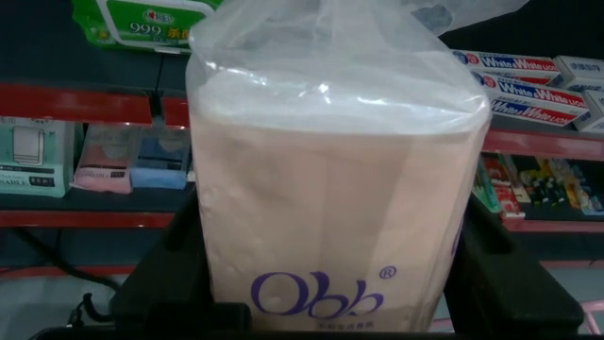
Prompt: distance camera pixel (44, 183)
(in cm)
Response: roughly 66.3 cm

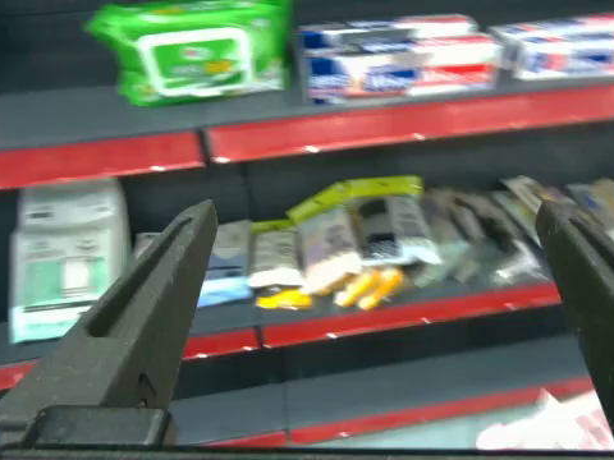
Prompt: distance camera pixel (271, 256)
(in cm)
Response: roughly 86.5 cm

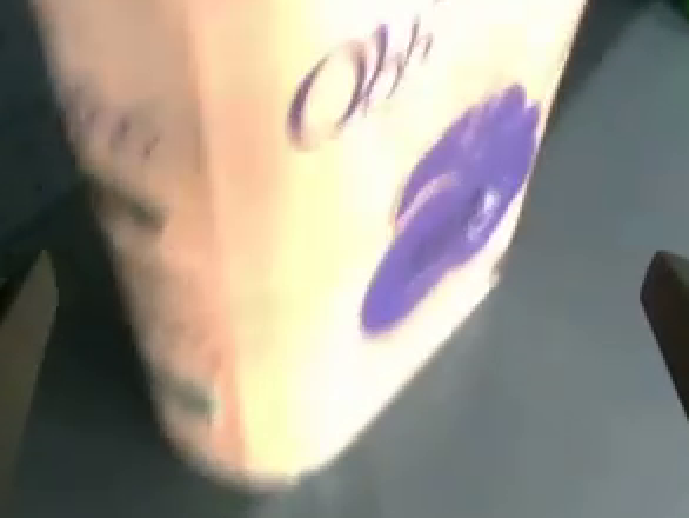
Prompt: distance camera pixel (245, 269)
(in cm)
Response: roughly 17.1 cm

